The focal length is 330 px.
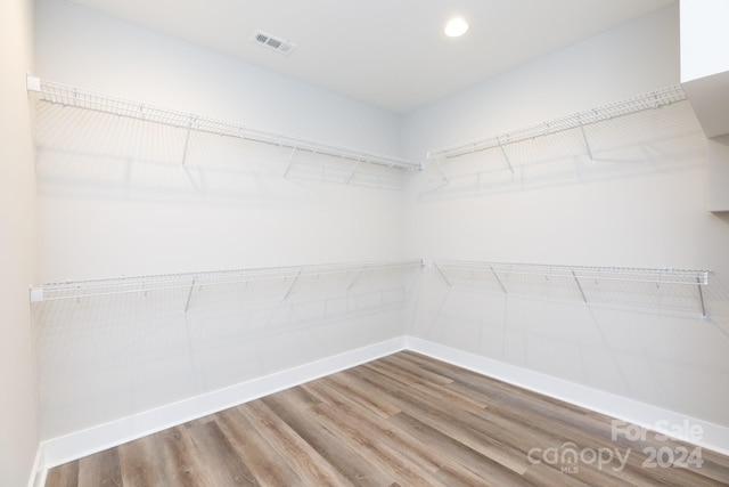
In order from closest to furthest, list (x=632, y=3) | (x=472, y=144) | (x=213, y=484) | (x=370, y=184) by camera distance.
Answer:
(x=213, y=484)
(x=632, y=3)
(x=472, y=144)
(x=370, y=184)

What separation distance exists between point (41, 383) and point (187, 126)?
1.65 meters

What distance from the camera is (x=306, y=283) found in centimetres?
280

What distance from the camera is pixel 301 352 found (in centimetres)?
276

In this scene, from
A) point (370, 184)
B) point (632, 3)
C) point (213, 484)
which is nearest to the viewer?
point (213, 484)

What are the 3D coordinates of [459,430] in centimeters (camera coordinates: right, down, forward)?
(57, 112, 200)

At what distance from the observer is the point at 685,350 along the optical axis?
190cm

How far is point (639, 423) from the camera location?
2.03 m

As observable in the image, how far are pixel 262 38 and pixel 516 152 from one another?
6.69ft

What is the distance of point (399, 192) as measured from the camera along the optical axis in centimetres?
355

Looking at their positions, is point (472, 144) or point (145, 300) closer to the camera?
point (145, 300)

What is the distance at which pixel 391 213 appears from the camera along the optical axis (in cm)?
348

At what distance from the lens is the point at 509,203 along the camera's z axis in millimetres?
2674

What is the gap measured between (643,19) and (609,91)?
409 millimetres

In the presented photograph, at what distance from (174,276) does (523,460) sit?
2.22 meters

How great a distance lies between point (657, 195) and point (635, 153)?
0.96ft

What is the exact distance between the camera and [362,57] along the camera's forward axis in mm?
2465

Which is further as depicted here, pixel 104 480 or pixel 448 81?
pixel 448 81

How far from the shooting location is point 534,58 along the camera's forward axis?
98.1 inches

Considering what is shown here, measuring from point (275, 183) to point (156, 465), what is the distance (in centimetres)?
189

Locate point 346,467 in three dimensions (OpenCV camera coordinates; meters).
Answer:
(-0.09, 1.14, 1.71)

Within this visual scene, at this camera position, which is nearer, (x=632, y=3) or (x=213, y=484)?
(x=213, y=484)

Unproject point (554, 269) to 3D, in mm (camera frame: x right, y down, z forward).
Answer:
(1373, 190, 2408)
